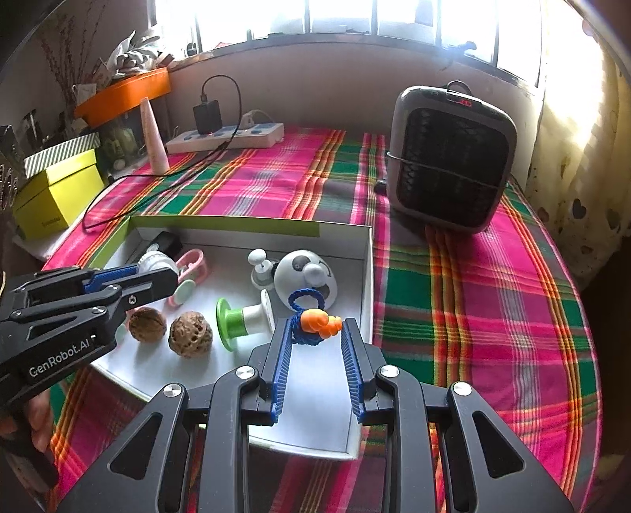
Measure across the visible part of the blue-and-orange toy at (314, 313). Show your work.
True span ~ 2.8 cm
Opposite edges: (312, 288), (318, 343)
Apparent span = sqrt((318 - 312)**2 + (343 - 288)**2) = 55 px
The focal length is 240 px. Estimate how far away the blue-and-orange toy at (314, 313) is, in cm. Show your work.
Distance = focal length * true span / apparent span = 240 * 2.8 / 55 = 12.2 cm
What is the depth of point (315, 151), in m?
0.352
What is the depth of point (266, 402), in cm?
6.9
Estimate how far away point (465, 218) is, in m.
0.192
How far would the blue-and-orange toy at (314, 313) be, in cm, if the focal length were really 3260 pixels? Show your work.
Distance = focal length * true span / apparent span = 3260 * 2.8 / 55 = 166.0 cm
